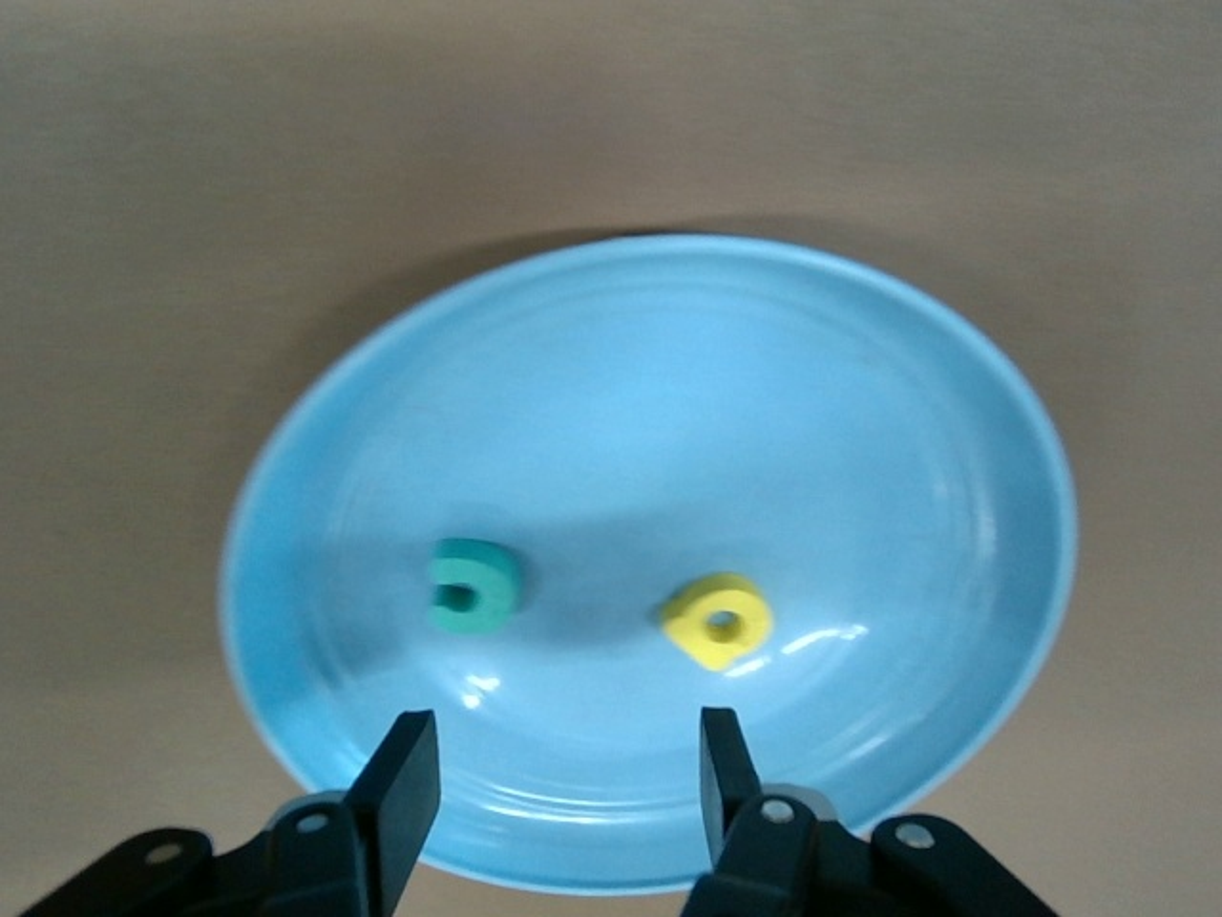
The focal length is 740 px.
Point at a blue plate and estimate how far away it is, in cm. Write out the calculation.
Pixel: (652, 415)
Opposite edges: (240, 689), (1053, 429)
Size in pixels = sqrt((1053 - 240)^2 + (689 - 429)^2) = 854 px
Real size: about 19.1 cm
Depth = focal length * real size / size in pixels = 740 * 19.1 / 854 = 16.6 cm
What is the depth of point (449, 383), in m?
0.161
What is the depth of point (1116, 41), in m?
0.139
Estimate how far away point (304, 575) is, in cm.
17.5
